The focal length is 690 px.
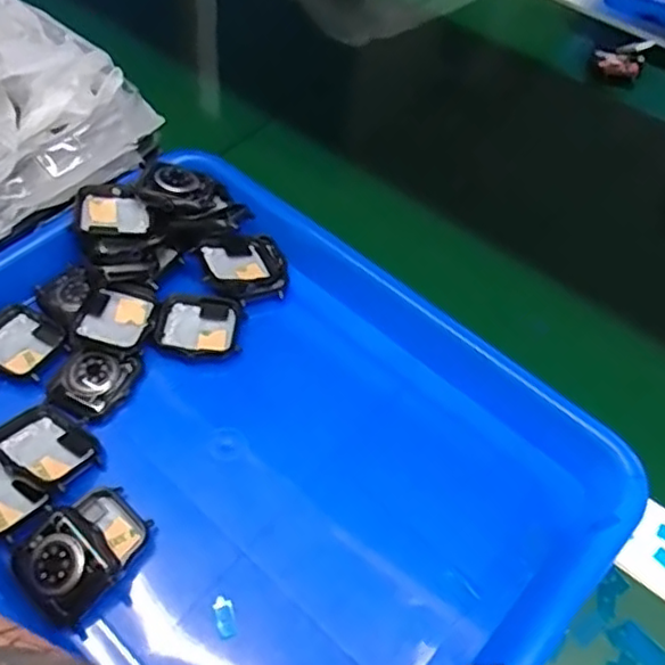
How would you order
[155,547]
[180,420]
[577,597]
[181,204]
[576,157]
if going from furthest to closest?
[576,157] → [181,204] → [180,420] → [155,547] → [577,597]

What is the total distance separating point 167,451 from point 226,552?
61 mm

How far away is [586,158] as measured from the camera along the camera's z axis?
4.908 feet

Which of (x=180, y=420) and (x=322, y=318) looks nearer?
(x=180, y=420)

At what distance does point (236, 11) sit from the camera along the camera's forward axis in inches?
37.19

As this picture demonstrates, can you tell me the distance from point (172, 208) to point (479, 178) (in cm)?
145.8

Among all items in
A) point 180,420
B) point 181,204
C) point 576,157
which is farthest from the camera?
point 576,157

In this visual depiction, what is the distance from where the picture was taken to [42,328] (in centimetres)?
37.3

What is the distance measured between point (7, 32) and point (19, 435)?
9.28 inches

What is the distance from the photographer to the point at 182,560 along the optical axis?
0.310 m

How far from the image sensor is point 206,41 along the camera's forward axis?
98.1cm

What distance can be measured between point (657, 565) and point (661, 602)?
17 millimetres

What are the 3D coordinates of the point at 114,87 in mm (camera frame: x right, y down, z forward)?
(-123, -139, 388)

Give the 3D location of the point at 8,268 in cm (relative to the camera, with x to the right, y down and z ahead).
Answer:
(-17.7, -3.5, 37.5)

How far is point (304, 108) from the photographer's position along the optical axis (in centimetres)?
159.3

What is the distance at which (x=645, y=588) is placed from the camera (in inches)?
12.37

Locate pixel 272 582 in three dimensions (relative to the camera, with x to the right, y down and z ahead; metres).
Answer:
(-0.027, 0.111, 0.305)

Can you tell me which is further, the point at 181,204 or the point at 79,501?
the point at 181,204

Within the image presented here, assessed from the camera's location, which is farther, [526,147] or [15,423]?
[526,147]

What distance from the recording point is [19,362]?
1.182 feet

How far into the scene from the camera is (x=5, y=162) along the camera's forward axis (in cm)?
35.7

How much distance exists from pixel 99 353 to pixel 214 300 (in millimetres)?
68

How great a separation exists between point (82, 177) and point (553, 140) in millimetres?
1349
